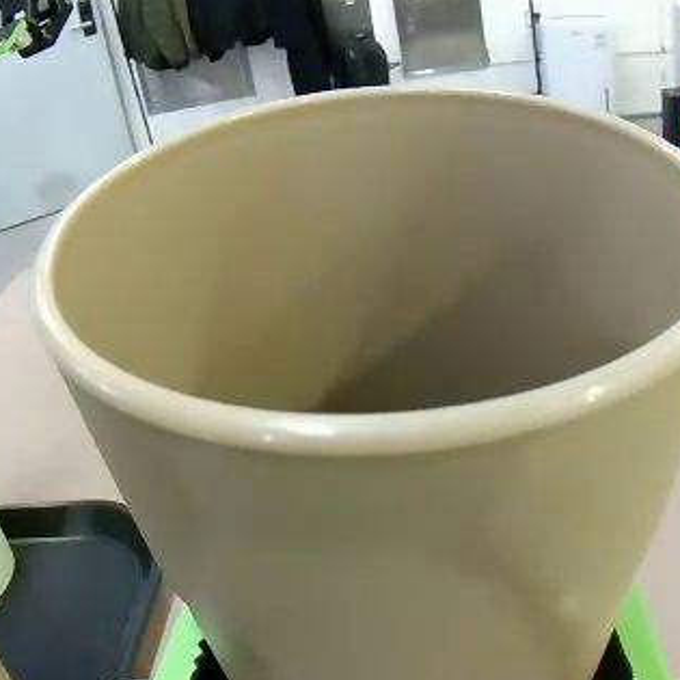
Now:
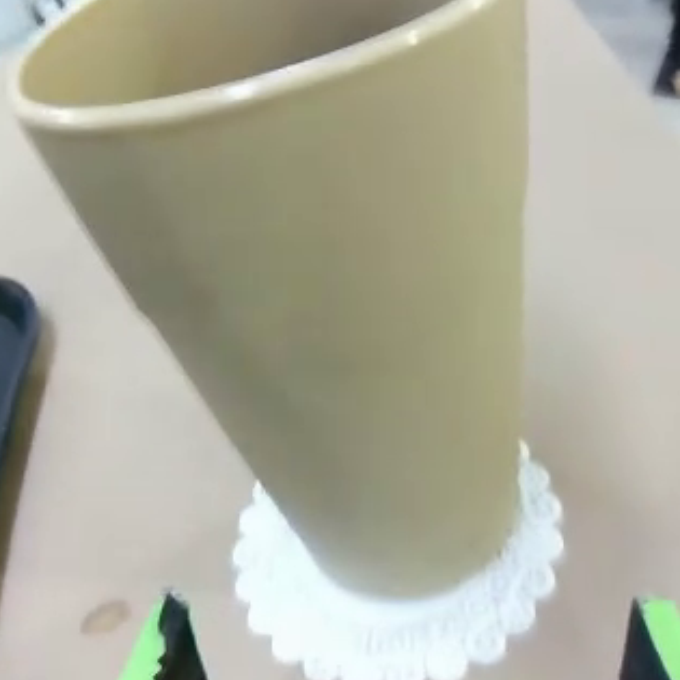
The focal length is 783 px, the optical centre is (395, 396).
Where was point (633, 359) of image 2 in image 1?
out of view
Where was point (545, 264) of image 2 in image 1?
[639, 577]
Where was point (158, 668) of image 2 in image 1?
on the gripper
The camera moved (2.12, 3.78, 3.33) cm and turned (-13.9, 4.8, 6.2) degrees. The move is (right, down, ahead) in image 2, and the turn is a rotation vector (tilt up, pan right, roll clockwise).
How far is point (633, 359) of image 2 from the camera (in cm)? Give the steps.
Match in image 1: out of view, so can't triangulate
Depth ≈ 25.0 cm
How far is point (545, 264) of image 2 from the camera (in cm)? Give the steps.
Match in image 1: (639, 577)
Lens distortion: too large to triangulate
Depth ≈ 28.7 cm
